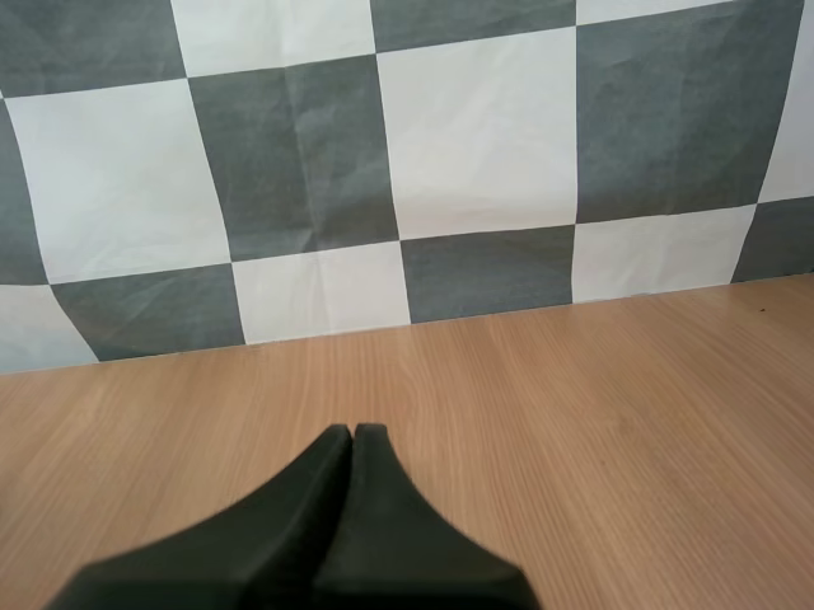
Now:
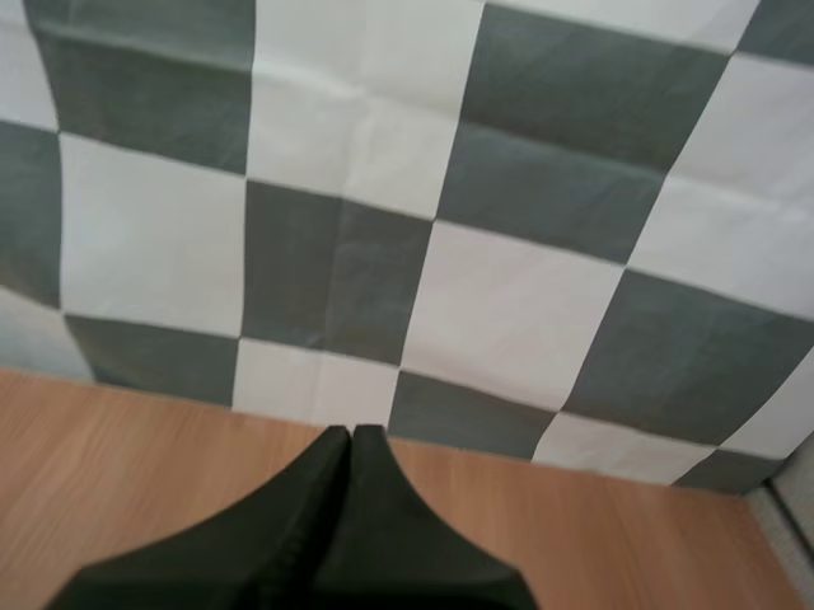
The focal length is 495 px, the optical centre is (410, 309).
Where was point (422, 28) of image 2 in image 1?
out of view
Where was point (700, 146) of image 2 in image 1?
out of view
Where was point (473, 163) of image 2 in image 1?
out of view
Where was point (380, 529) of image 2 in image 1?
on the gripper
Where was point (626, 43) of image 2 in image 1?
out of view
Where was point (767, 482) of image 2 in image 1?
out of view
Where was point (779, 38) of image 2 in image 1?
out of view
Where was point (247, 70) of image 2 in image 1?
out of view
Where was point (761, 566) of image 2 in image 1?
out of view
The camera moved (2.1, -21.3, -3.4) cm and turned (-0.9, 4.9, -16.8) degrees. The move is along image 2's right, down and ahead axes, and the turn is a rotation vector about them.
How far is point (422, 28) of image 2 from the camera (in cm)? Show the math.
In image 1: out of view, so can't triangulate
Depth ≈ 31.9 cm
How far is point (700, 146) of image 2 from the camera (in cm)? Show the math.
In image 1: out of view, so can't triangulate
Depth ≈ 35.5 cm
